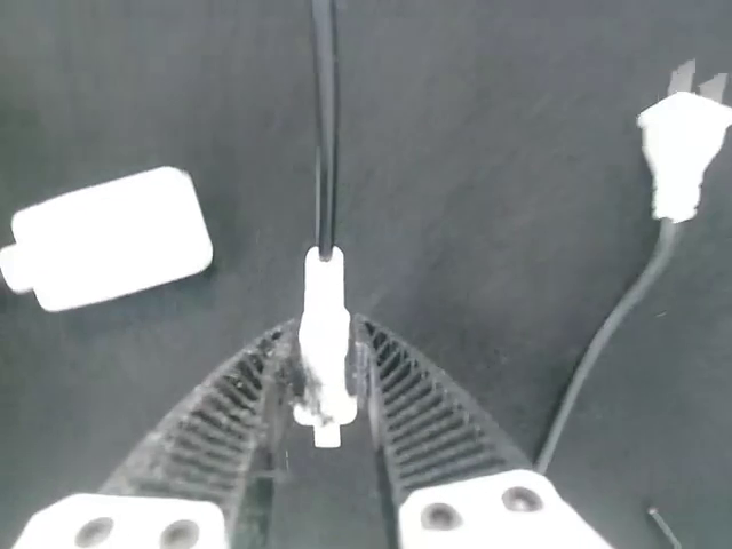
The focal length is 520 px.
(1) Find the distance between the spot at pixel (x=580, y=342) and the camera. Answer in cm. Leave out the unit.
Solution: 18.6
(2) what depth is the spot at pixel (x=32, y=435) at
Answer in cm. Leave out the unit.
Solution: 17.0
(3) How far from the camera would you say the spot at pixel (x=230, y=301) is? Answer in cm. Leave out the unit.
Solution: 17.2
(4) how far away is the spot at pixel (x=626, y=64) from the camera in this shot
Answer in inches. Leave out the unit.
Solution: 7.0
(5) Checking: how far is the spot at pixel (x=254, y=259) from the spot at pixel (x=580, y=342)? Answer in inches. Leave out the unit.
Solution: 4.7
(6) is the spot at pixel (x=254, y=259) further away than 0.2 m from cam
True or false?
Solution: False.
